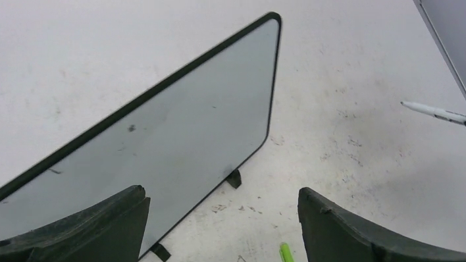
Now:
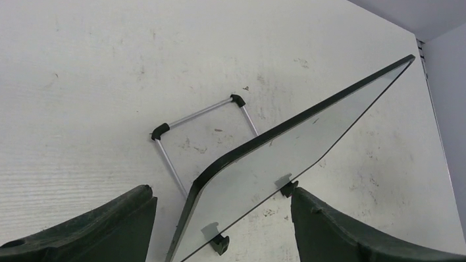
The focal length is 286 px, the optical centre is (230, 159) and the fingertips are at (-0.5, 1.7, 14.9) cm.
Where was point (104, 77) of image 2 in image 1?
[23, 128]
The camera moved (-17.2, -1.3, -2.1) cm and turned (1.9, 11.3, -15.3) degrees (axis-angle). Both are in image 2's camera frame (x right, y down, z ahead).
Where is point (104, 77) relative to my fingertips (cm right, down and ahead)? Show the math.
Same point in image 1: (23, 128)
Lens distortion: small
Without the rotation = (23, 128) rotated by (-1.9, -11.3, 15.3) degrees = (-58, 61)
Shift in x = -58 - 104 = -162 px
Pixels from centre = -58 - 230 = -288 px
Depth = (focal length * move right - pixels from centre * move ahead) / shift = (286 * (-17.2) - (-288) * (-2.1)) / (-162) = (-4919.2 - 604.8) / (-162) = -5524 / (-162) = 34.1 cm
Right of the camera = (x - centre x) * depth / focal length = (104 - 230) * 34.1 / 286 = -15.0 cm
Down from the camera = (y - centre y) * depth / focal length = (77 - 159) * 34.1 / 286 = -9.8 cm
From the fingertips = (right, down, depth) - fingertips = (-15.0, -9.8, 34.1) - (-0.5, 1.7, 14.9) = (-14.5, -11.5, 19.2) cm
Between the fingers? no
